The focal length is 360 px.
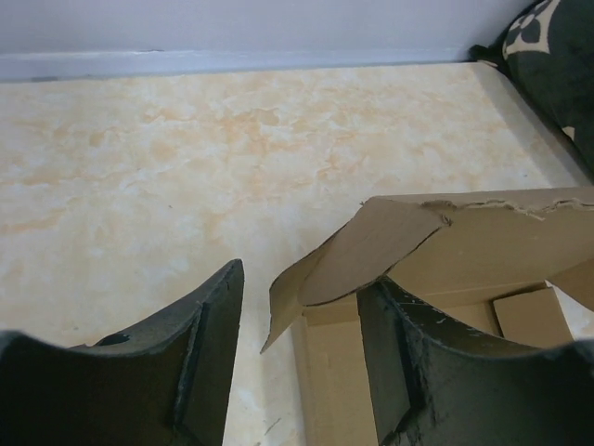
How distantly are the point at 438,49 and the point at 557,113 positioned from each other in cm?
20.8

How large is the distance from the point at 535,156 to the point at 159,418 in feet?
2.047

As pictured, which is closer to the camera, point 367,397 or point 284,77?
point 367,397

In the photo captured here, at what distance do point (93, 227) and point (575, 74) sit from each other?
0.622 m

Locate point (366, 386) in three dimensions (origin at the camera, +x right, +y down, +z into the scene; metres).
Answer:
(0.063, 0.159, 0.353)

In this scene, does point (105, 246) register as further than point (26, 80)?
No

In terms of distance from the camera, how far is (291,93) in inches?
19.36

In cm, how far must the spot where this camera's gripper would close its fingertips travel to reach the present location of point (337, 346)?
24.0

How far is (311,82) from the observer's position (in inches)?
19.98

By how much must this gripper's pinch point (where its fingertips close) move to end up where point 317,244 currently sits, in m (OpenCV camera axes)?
(0.017, 0.005, 0.257)

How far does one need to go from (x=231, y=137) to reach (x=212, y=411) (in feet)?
1.261

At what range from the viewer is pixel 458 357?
55 mm

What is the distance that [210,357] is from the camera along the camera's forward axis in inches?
3.74

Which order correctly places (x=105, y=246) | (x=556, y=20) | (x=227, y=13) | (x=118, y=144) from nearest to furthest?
(x=105, y=246), (x=118, y=144), (x=227, y=13), (x=556, y=20)

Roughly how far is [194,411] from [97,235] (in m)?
0.333

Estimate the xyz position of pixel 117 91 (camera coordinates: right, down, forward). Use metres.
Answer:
(-0.224, -0.160, 0.437)

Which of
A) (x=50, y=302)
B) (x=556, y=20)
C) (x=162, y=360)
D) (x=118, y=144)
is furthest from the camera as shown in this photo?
(x=556, y=20)

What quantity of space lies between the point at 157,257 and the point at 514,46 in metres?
0.609

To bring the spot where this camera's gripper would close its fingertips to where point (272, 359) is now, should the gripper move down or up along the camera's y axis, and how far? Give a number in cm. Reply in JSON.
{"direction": "down", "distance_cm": 11.0}

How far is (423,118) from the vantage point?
0.524 meters

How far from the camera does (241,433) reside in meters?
0.315

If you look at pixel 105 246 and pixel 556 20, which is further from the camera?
pixel 556 20

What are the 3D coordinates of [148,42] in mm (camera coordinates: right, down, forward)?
(-195, -230, 456)

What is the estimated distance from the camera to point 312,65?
0.524 meters

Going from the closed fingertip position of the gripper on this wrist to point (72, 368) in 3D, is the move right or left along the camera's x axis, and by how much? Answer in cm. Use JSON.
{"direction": "left", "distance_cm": 2.8}

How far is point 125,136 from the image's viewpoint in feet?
1.357

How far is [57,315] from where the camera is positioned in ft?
1.062
